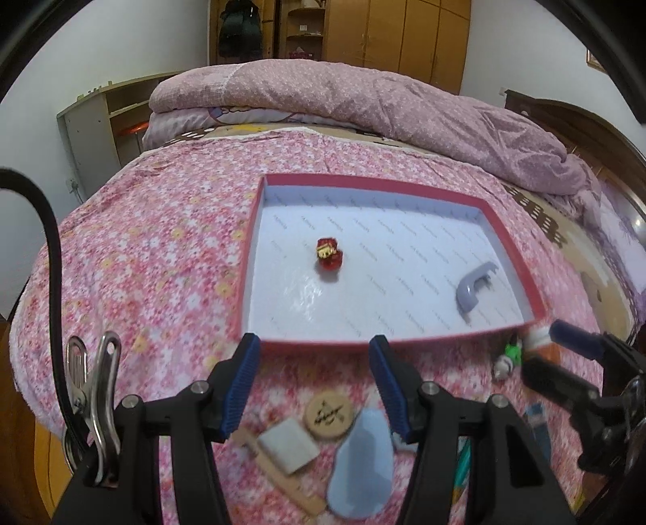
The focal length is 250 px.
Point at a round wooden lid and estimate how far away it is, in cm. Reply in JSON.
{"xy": [328, 412], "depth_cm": 13.5}
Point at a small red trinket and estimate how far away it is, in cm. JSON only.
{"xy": [330, 257], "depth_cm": 19.6}
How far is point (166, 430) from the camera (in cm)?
6.1
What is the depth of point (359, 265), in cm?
21.2
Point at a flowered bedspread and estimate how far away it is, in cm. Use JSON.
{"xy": [153, 248], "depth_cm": 20.4}
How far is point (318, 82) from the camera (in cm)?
54.0
